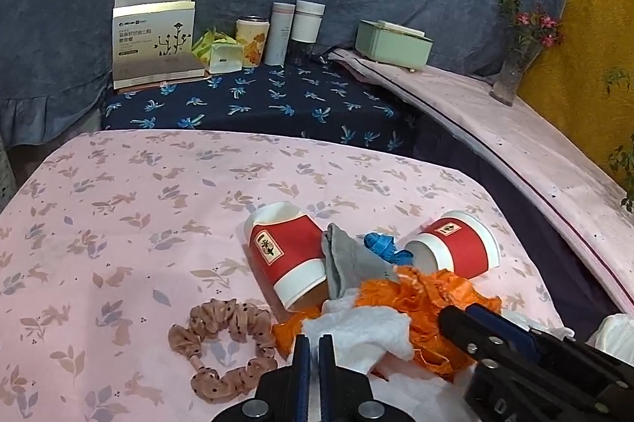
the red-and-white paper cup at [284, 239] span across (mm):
49
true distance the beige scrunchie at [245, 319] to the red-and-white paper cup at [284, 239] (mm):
67
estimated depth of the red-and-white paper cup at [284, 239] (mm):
248
